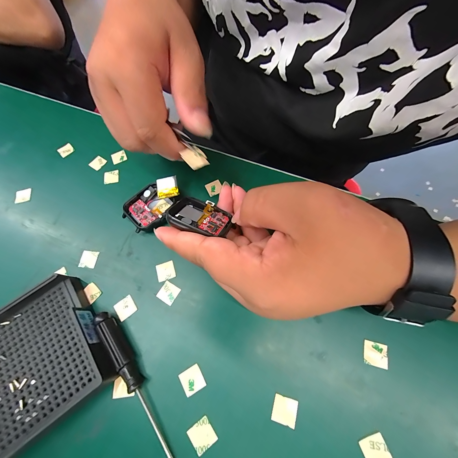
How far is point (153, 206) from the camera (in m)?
0.197
